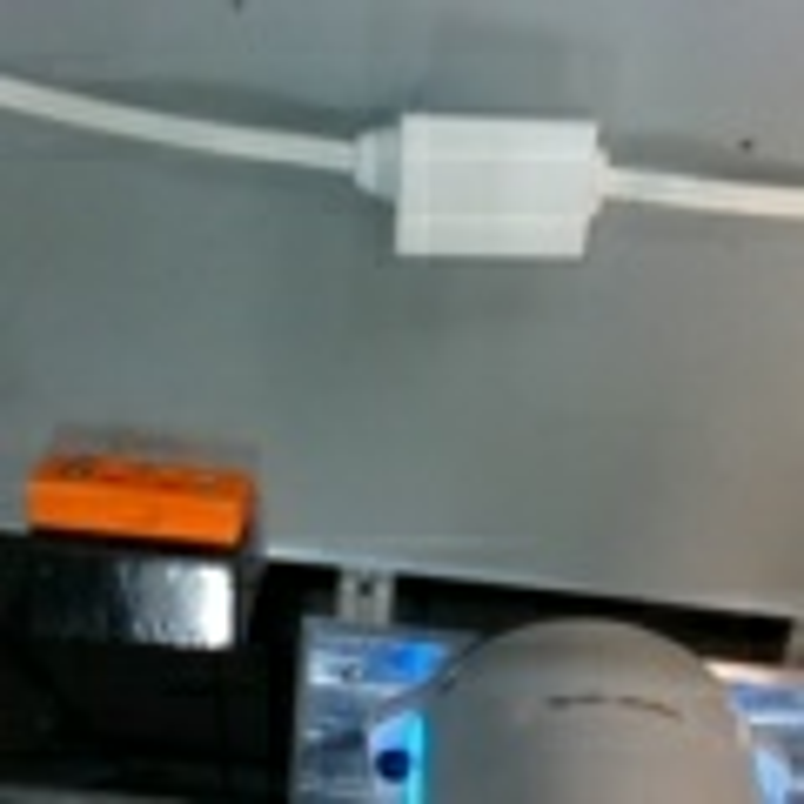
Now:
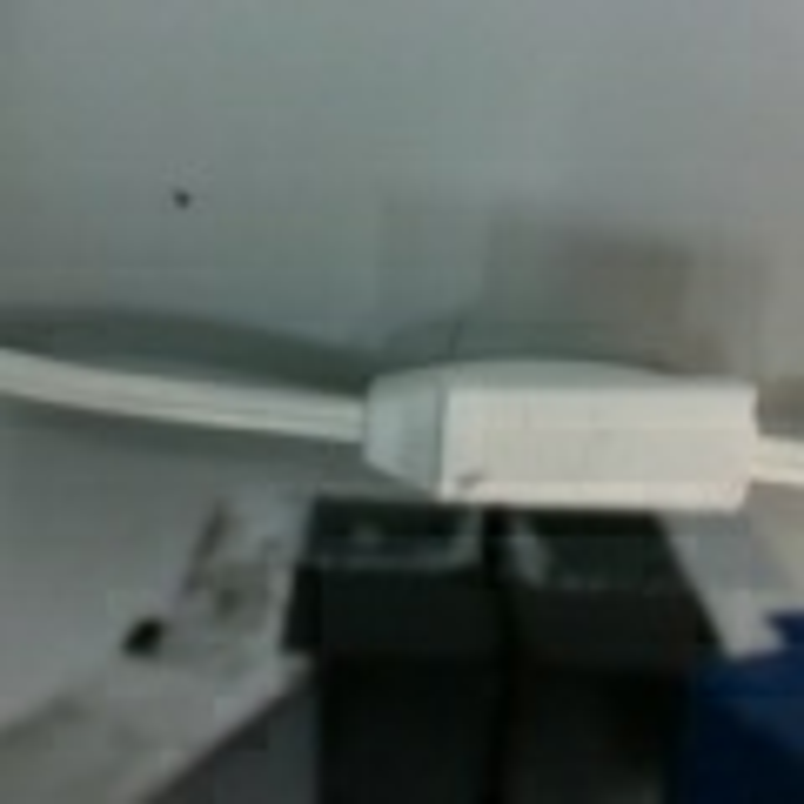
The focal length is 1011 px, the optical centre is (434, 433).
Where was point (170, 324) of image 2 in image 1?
[226, 92]
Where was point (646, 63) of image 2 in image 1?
out of view
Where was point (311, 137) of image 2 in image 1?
out of view
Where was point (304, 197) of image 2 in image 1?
[314, 2]
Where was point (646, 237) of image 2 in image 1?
[538, 31]
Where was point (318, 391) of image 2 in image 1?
[323, 139]
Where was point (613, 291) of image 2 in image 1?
[517, 70]
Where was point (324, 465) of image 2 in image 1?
[328, 196]
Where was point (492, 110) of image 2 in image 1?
out of view
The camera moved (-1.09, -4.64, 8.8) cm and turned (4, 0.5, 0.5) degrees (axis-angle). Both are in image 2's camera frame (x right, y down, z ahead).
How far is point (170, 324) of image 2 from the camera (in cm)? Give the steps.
Match in image 1: (226, 92)
Lens distortion: small
With the camera's turn undone = (226, 92) rotated by (-4, -0.5, -0.5) degrees = (219, 170)
Shift in y = 170 − 324 = -154 px
Pixels from centre = 170 − 433 = -263 px
Depth = (focal length × move down − pixels from centre × move ahead) / shift = (1011 × (-4.64) − (-263) × 8.8) / (-154) = (-4691.04 − (-2314.4)) / (-154) = -2376.64 / (-154) = 15.4 cm
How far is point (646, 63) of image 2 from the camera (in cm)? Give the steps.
Match in image 1: out of view, so can't triangulate
Estimated depth ≈ 14.6 cm
